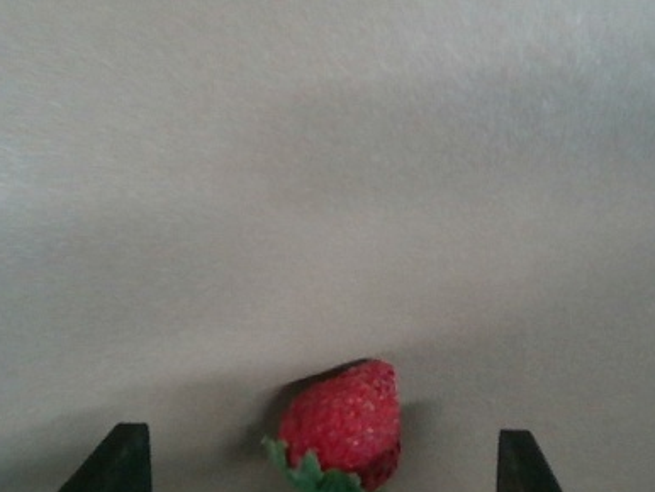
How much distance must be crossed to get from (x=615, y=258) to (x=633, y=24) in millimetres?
62

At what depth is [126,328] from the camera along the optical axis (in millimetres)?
166

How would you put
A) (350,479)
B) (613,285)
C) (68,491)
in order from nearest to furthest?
1. (68,491)
2. (350,479)
3. (613,285)

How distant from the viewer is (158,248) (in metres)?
0.164

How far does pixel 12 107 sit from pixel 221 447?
3.83 inches

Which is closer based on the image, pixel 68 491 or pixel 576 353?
pixel 68 491

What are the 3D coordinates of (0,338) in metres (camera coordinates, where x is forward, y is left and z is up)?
(0.164, 0.079, -0.022)

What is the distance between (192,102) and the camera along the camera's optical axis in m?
0.160

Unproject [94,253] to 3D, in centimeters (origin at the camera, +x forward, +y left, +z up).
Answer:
(16.3, 5.7, -0.2)

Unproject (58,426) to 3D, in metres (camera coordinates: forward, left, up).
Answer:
(0.168, 0.067, -0.045)

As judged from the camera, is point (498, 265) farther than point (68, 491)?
Yes

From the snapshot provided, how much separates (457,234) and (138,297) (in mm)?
82

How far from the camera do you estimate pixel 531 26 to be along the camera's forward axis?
0.534ft

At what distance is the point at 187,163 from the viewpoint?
0.162 m

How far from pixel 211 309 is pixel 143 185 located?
35mm

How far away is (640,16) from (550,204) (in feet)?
0.179

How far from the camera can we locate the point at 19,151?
159 millimetres

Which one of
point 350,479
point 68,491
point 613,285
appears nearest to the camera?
point 68,491

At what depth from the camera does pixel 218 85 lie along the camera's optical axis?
160mm

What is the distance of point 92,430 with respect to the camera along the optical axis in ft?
0.554

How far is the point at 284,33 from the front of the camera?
15.9 centimetres
